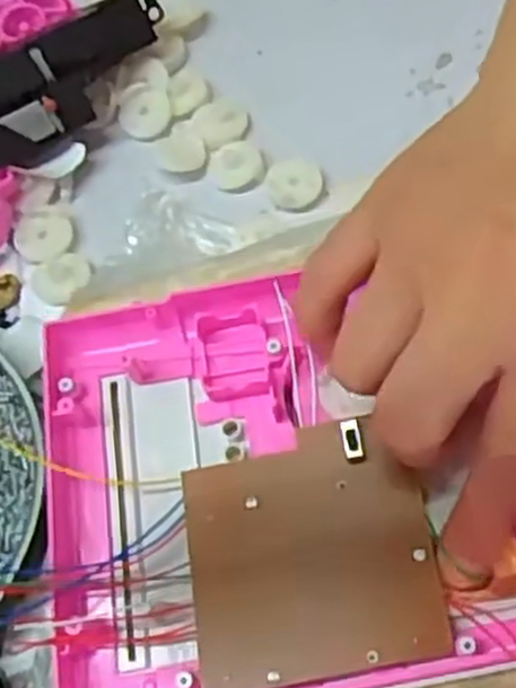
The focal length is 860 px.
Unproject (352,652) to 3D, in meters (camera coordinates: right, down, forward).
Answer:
(0.028, 0.089, 0.248)

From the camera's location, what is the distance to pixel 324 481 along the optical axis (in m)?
0.267

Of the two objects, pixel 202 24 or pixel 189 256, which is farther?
pixel 202 24

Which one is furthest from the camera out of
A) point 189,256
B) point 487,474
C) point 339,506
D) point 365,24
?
point 365,24

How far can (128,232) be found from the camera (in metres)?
0.351

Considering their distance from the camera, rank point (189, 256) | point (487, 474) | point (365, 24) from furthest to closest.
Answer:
point (365, 24) > point (189, 256) > point (487, 474)

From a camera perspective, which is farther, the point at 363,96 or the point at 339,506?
the point at 363,96

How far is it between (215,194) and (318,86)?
0.071 meters

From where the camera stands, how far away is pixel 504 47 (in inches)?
9.39

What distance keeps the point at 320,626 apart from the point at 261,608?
0.060 ft

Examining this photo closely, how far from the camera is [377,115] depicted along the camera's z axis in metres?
0.364

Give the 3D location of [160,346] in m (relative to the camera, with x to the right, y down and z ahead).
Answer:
(-0.033, 0.001, 0.302)

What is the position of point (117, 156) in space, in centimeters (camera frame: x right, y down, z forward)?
(-5.9, -8.1, 37.7)

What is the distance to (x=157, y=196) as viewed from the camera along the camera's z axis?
0.355 meters

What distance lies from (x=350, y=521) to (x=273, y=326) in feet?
0.243

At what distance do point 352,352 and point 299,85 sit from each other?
180mm

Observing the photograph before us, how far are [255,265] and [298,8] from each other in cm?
16.3

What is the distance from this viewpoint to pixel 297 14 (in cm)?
39.4

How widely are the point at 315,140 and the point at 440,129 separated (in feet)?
0.408

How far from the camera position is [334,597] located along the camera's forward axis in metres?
0.256

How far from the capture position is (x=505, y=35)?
240 mm

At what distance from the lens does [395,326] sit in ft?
0.769

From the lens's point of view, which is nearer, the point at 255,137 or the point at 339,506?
the point at 339,506
